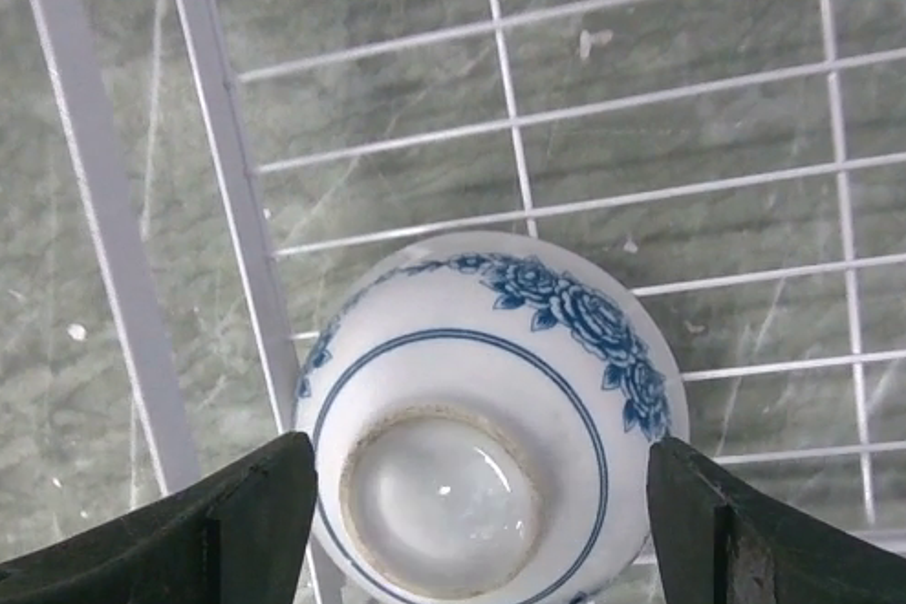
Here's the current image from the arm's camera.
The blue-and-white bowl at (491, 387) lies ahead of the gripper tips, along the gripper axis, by 1.7 cm.
